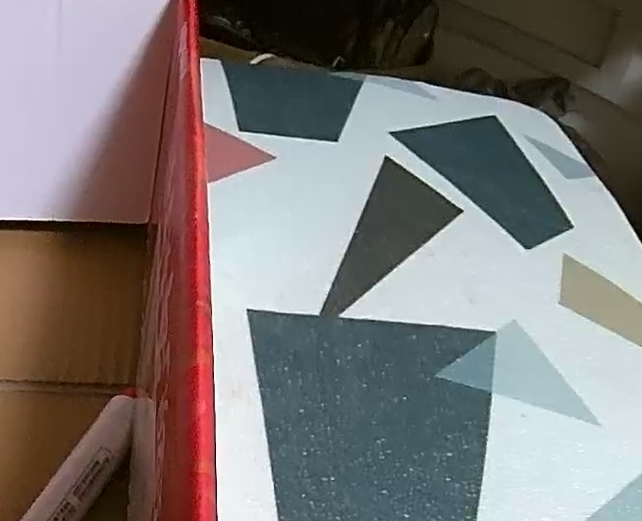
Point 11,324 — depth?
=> about 27.7 centimetres
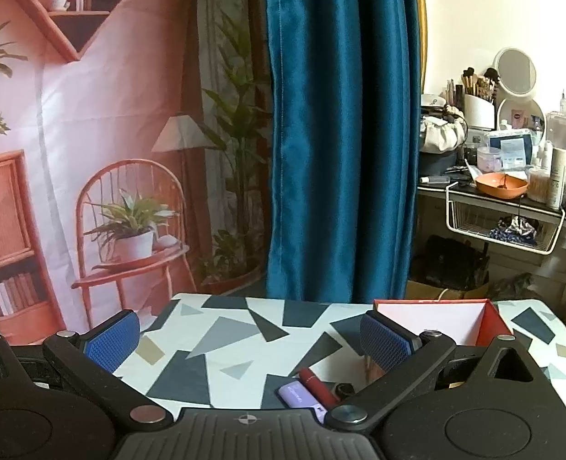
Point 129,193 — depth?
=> about 103.2 centimetres
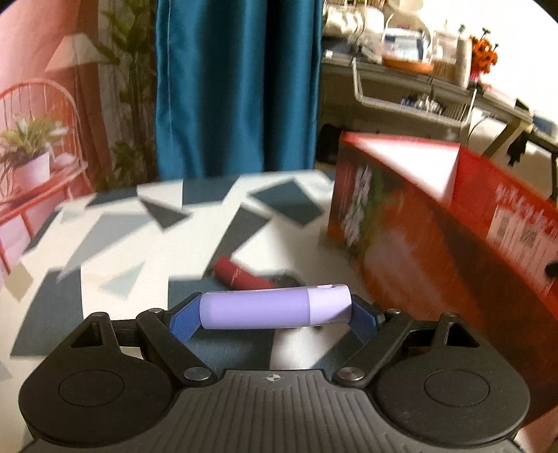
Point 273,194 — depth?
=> about 42.9 centimetres
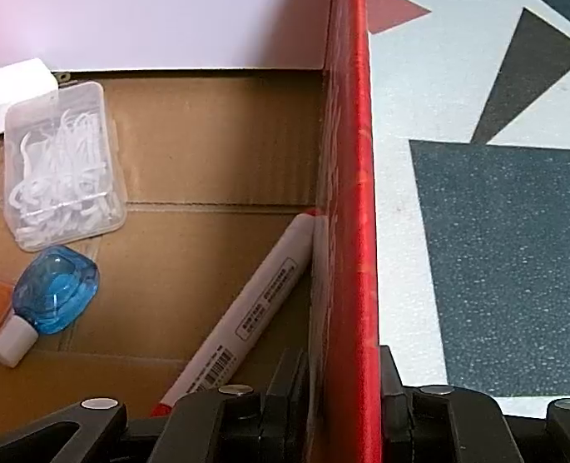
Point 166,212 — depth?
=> about 28.1 centimetres
